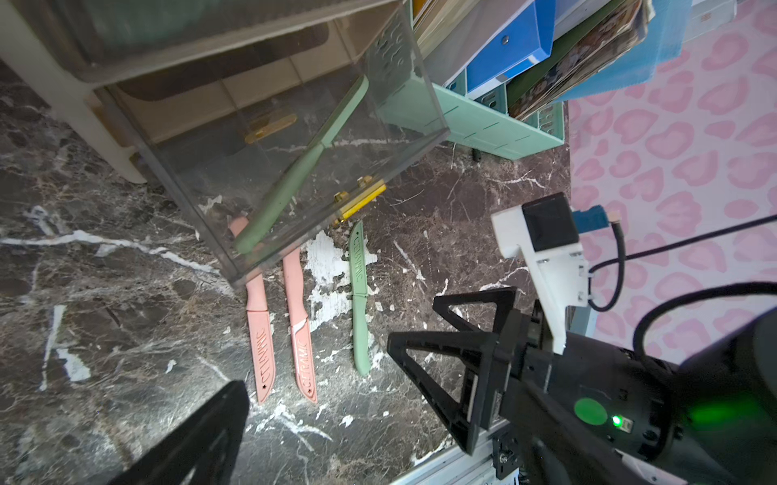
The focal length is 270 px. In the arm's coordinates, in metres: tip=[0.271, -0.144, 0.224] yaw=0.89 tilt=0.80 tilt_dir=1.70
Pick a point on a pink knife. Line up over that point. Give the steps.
Pink knife: at (260, 330)
Going straight down, the gripper lands at: (256, 312)
Gap right in the image ≈ 0.005 m
Gap up in the image ≈ -0.017 m
Image right, in the arm's axes = (cos(yaw), sin(yaw)) = (cos(0.89), sin(0.89)) = (0.629, 0.777)
Image up, in the arm's axes = (-sin(yaw), cos(yaw)) = (-0.777, 0.629)
Move = gap right × image right + gap up × image up = 0.005 × (0.629, 0.777) + (-0.017) × (-0.777, 0.629) = (0.016, -0.007) m
Goal = tip + move = (0.271, -0.144) + (0.016, -0.007) = (0.287, -0.151) m
Distance to move = √(0.016² + (-0.007)²) = 0.017 m
Already lined up (within 0.02 m)? 0.017 < 0.02, so yes
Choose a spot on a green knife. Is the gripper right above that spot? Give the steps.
Green knife: at (357, 235)
Going straight down, the gripper lands at: (256, 312)
Gap right in the image ≈ 0.110 m
Gap up in the image ≈ 0.076 m
Image right, in the arm's axes = (cos(yaw), sin(yaw)) = (cos(0.89), sin(0.89)) = (0.629, 0.777)
Image up, in the arm's axes = (-sin(yaw), cos(yaw)) = (-0.777, 0.629)
Move = gap right × image right + gap up × image up = 0.110 × (0.629, 0.777) + 0.076 × (-0.777, 0.629) = (0.010, 0.133) m
Goal = tip + move = (0.271, -0.144) + (0.010, 0.133) = (0.281, -0.011) m
Distance to move = √(0.010² + 0.133²) = 0.133 m
Lined up (within 0.02 m)? 0.133 ≥ 0.02, so no
